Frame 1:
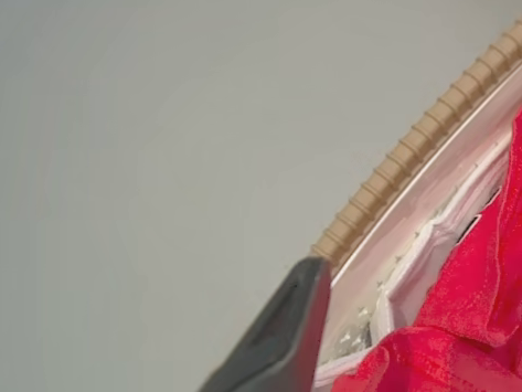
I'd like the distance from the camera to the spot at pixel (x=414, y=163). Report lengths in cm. 21.0 centimeters.
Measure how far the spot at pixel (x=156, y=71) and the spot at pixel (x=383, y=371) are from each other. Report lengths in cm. 31.9 centimeters.
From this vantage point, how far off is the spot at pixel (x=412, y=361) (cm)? 18.6 centimeters.
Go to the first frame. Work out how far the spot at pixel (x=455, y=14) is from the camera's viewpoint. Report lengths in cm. 37.9 centimeters.
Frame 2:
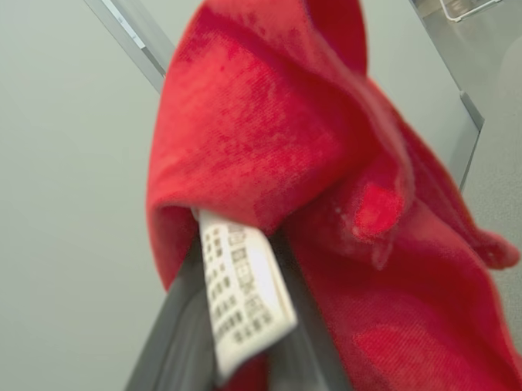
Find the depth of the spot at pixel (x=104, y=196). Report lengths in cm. 54.9 centimeters.
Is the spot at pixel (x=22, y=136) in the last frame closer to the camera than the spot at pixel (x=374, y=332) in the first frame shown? Nope.
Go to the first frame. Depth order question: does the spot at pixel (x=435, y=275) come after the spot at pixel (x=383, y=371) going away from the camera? Yep.
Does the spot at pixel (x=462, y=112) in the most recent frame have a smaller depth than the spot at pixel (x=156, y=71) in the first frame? Nope.
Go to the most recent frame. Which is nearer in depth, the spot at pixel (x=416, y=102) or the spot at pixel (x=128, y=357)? The spot at pixel (x=128, y=357).
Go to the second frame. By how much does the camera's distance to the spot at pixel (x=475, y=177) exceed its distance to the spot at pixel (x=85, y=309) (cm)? 21.6 centimeters.
